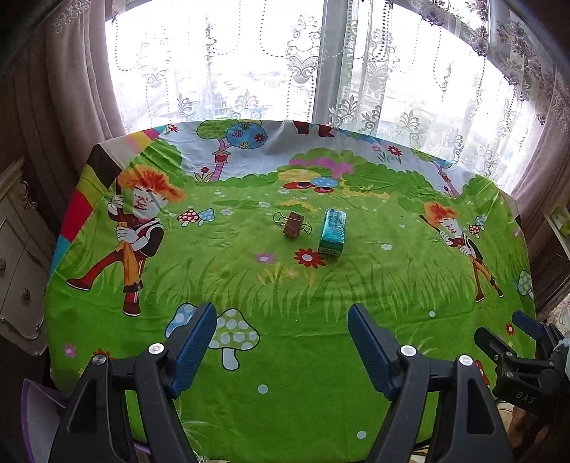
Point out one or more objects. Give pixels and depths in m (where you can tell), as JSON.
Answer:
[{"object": "white dresser", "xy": [17, 267]}, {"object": "cartoon-printed green tablecloth", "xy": [285, 285], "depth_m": 0.259}]

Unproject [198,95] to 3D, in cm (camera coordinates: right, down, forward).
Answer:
(-22.1, -40.3, 45.5)

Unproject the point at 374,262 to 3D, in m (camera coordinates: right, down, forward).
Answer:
(0.132, 0.023, 0.291)

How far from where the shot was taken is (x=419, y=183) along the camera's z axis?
450 millimetres

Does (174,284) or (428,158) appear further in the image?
(428,158)

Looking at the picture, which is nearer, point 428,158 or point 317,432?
point 317,432

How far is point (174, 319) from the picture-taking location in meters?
0.216

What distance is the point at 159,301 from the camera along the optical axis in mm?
228

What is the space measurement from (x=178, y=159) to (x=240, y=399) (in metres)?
0.441

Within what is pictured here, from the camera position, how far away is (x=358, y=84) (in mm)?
443

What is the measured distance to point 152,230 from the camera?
0.302 metres

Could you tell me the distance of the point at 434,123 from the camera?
463 millimetres

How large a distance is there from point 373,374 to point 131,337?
0.245 meters

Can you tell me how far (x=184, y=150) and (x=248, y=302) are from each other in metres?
0.382

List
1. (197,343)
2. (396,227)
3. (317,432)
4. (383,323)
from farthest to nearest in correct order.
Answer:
(396,227), (383,323), (317,432), (197,343)

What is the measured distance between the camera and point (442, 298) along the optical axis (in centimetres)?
25.0

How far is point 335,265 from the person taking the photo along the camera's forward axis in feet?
0.933

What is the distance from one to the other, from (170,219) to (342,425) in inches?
14.43
